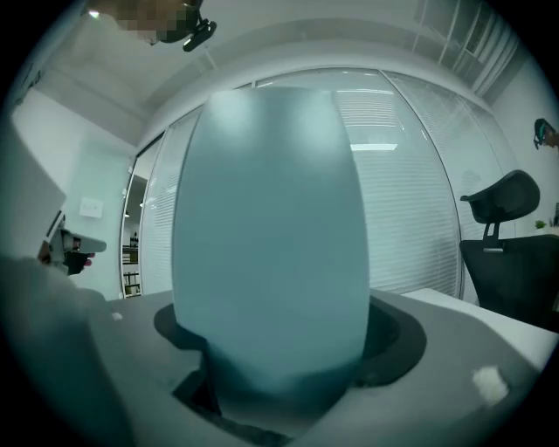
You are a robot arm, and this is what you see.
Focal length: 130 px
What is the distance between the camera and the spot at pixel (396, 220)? Roughly 445 millimetres
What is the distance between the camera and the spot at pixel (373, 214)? Roughly 475 millimetres
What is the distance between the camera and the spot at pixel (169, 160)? Roughly 912 millimetres
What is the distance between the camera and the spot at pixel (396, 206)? Roughly 453 millimetres
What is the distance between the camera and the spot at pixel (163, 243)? Roughly 744 millimetres
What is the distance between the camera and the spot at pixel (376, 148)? Roughly 507 millimetres
